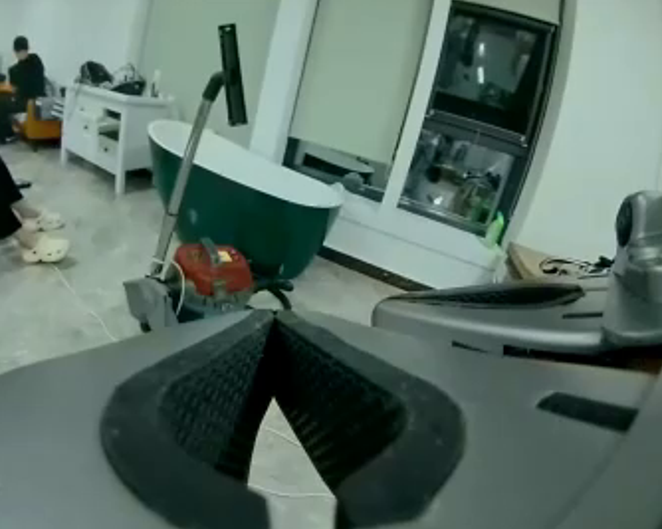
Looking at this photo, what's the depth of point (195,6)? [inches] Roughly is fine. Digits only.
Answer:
66
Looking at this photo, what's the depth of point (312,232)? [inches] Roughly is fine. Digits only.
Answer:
62
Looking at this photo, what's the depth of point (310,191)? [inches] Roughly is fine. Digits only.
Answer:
72
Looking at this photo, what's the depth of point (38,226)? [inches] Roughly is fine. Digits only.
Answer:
47
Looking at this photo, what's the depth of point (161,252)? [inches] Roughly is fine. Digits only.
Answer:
32
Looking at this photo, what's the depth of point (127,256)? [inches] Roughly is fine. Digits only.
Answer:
55
